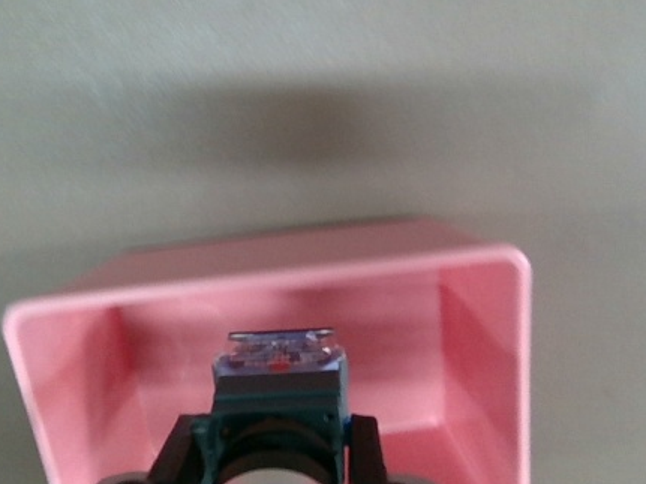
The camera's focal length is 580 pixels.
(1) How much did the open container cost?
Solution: The photo can't tell me what the container cost.
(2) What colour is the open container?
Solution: Pink
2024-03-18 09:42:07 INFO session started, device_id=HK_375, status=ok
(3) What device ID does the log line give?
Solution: HK_375
(4) Which is farther away in this picture, pixel [131, 276] or pixel [573, 300]?
Solution: pixel [573, 300]
(5) What is the depth value of the open pink-red box seen at [480, 330], in centimeters? Roughly is fine.
Solution: 21 centimetres
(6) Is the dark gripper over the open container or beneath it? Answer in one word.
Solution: Over
(7) Is pixel [490, 72] nearer than 10 centimetres to the camera or not? Write 1 for yes and 0 for no.
Solution: 0
